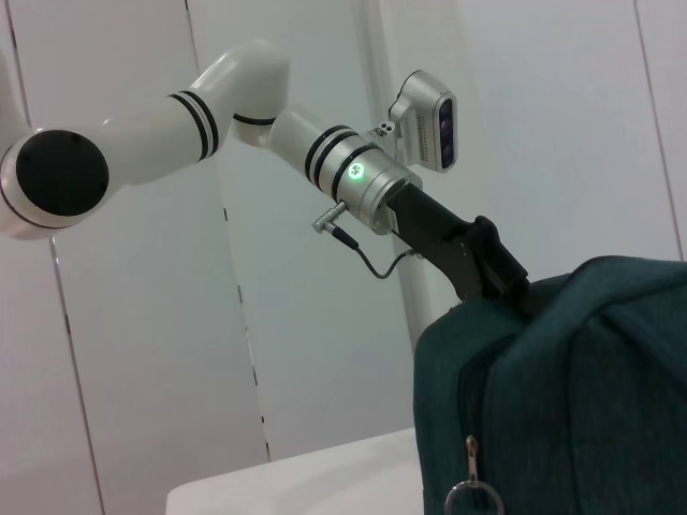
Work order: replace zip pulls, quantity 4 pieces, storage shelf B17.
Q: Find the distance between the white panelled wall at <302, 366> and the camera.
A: 1.30 m.
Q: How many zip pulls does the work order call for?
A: The work order calls for 4 pieces.
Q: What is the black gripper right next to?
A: The black gripper is at the top of the dark teal bag.
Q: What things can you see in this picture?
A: I can see a white robot arm with a black gripper and a camera, a dark teal bag, a white surface and a pale panelled wall.
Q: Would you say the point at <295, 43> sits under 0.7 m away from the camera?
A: Nope.
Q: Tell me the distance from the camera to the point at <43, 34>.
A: 1.35 m.
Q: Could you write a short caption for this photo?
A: A robot arm reaches down to a fabric bag in front of a pale wall.
